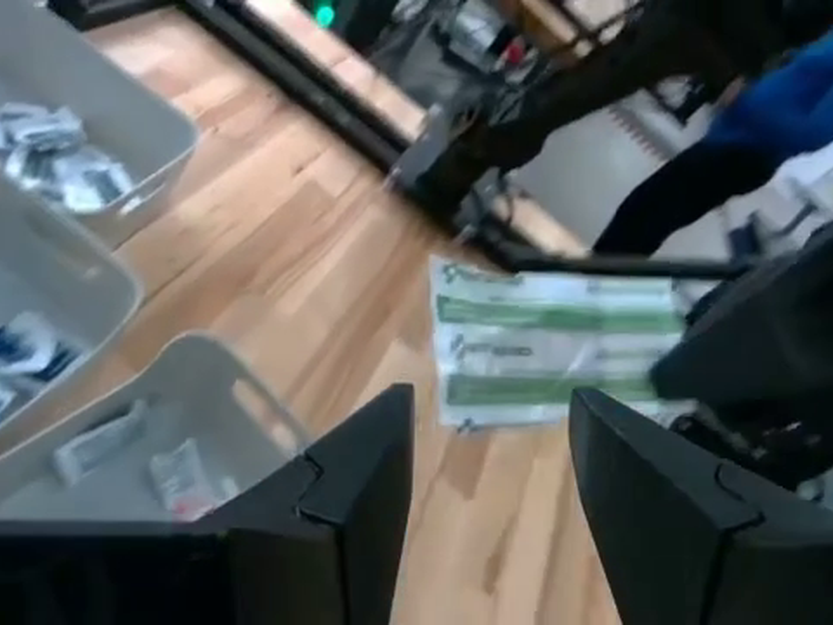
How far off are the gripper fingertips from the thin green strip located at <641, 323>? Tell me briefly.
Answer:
approx 8.6 cm
